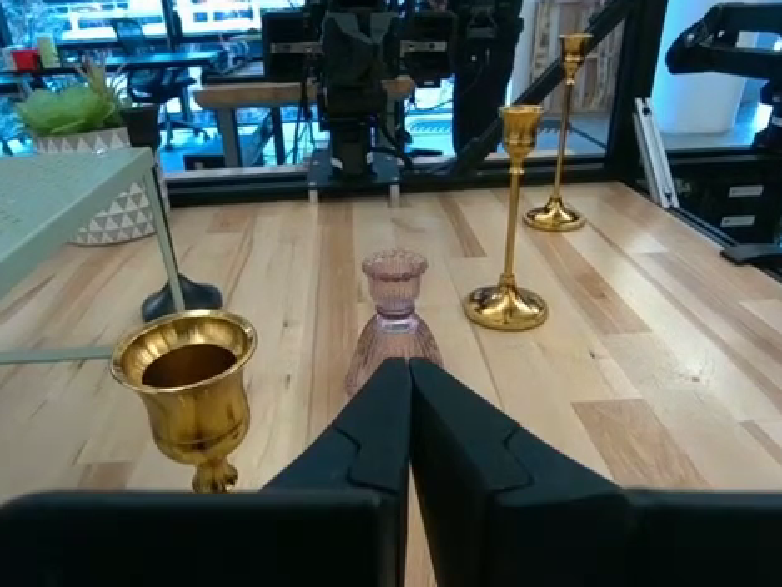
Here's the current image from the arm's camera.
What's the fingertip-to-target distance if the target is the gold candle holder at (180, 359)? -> The fingertips are 0.059 m from the gold candle holder at (180, 359).
